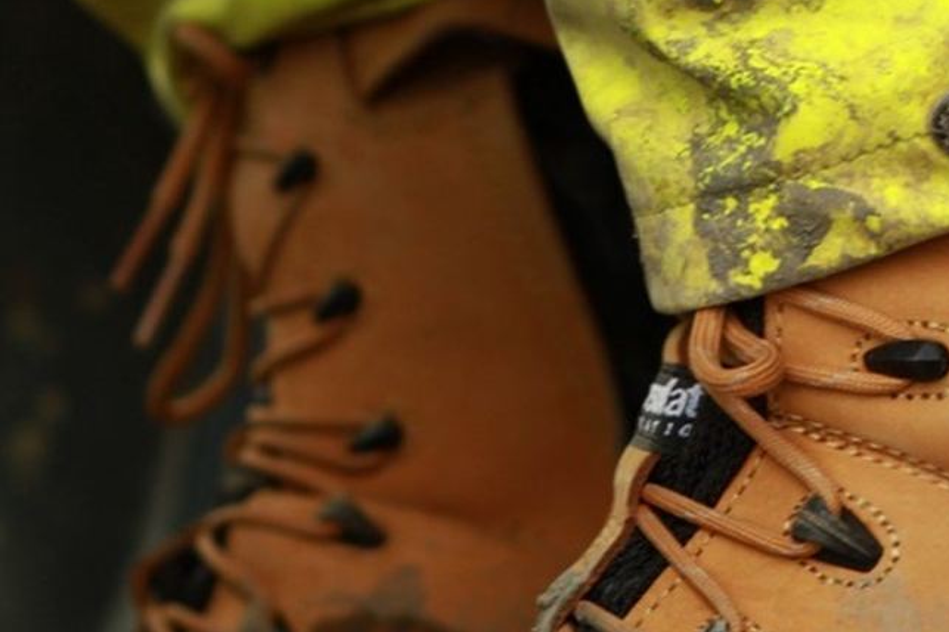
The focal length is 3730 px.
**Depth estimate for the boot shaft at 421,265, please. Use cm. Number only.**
90.1

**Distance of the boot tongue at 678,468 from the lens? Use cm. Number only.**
67.6

